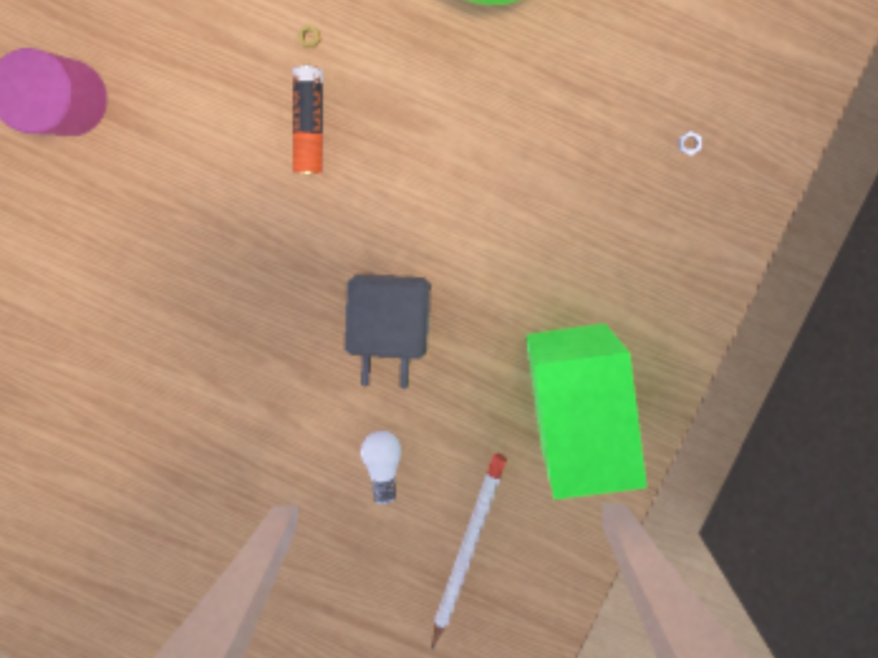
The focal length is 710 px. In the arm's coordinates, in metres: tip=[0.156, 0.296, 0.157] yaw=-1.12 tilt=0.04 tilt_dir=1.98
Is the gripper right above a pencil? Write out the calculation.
Pencil: pixel (468, 545)
Spot straight below the gripper: (464, 307)
Error right in the picture ≈ 0.002 m
Error up in the picture ≈ -0.121 m
Picture right, in the arm's axes = (cos(yaw), sin(yaw)) = (cos(-1.12), sin(-1.12)) = (0.436, -0.900)
Picture up, in the arm's axes = (-sin(yaw), cos(yaw)) = (0.900, 0.436)
Move = error right · picture right + error up · picture up = 0.002 · (0.436, -0.900) + (-0.121) · (0.900, 0.436) = (-0.108, -0.055) m
Goal = tip + move = (0.156, 0.296) + (-0.108, -0.055) = (0.048, 0.241) m
Length of the move = √((-0.108)² + (-0.055)²) = 0.121 m
Lined up (within 0.02 m)? 0.121 ≥ 0.02, so no
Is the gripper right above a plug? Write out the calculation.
Plug: pixel (387, 321)
Spot straight below the gripper: (464, 307)
Error right in the picture ≈ -0.036 m
Error up in the picture ≈ -0.004 m
Picture right, in the arm's axes = (cos(yaw), sin(yaw)) = (cos(-1.12), sin(-1.12)) = (0.436, -0.900)
Picture up, in the arm's axes = (-sin(yaw), cos(yaw)) = (0.900, 0.436)
Move = error right · picture right + error up · picture up = -0.036 · (0.436, -0.900) + (-0.004) · (0.900, 0.436) = (-0.019, 0.031) m
Goal = tip + move = (0.156, 0.296) + (-0.019, 0.031) = (0.137, 0.327) m
Length of the move = √((-0.019)² + 0.031²) = 0.036 m
Lined up (within 0.02 m)? 0.036 ≥ 0.02, so no
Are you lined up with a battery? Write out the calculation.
Battery: pixel (306, 119)
Spot straight below the gripper: (464, 307)
Error right in the picture ≈ -0.074 m
Error up in the picture ≈ 0.091 m
Picture right, in the arm's axes = (cos(yaw), sin(yaw)) = (cos(-1.12), sin(-1.12)) = (0.436, -0.900)
Picture up, in the arm's axes = (-sin(yaw), cos(yaw)) = (0.900, 0.436)
Move = error right · picture right + error up · picture up = -0.074 · (0.436, -0.900) + 0.091 · (0.900, 0.436) = (0.050, 0.106) m
Goal = tip + move = (0.156, 0.296) + (0.050, 0.106) = (0.206, 0.402) m
Length of the move = √(0.050² + 0.106²) = 0.117 m
Lined up (within 0.02 m)? 0.117 ≥ 0.02, so no
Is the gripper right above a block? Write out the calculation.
Block: pixel (586, 412)
Spot straight below the gripper: (464, 307)
Error right in the picture ≈ 0.052 m
Error up in the picture ≈ -0.034 m
Picture right, in the arm's axes = (cos(yaw), sin(yaw)) = (cos(-1.12), sin(-1.12)) = (0.436, -0.900)
Picture up, in the arm's axes = (-sin(yaw), cos(yaw)) = (0.900, 0.436)
Move = error right · picture right + error up · picture up = 0.052 · (0.436, -0.900) + (-0.034) · (0.900, 0.436) = (-0.008, -0.062) m
Goal = tip + move = (0.156, 0.296) + (-0.008, -0.062) = (0.148, 0.234) m
Length of the move = √((-0.008)² + (-0.062)²) = 0.063 m
Lined up (within 0.02 m)? 0.063 ≥ 0.02, so no
